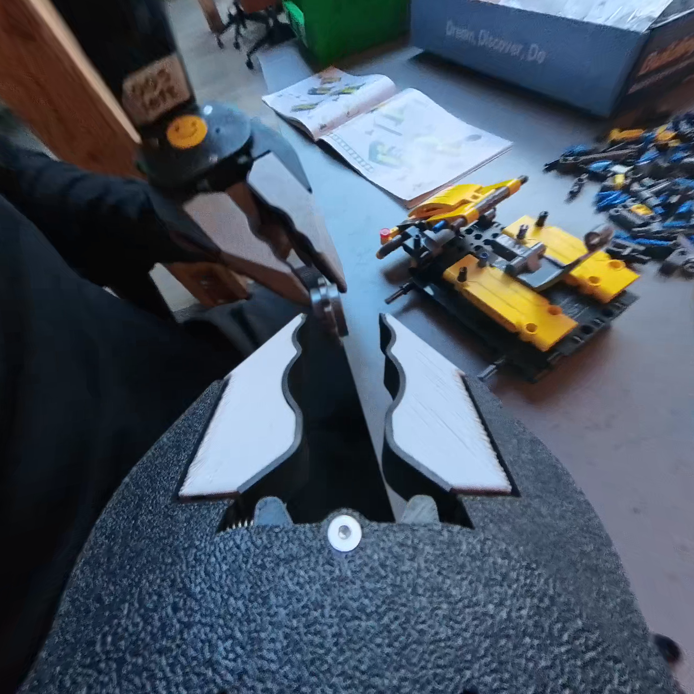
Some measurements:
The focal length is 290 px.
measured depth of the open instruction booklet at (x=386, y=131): 32.5 centimeters.
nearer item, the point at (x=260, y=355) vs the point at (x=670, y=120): The point at (x=260, y=355).
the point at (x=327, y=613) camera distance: 4.3 centimeters.
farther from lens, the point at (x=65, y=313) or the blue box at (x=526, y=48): The blue box at (x=526, y=48).
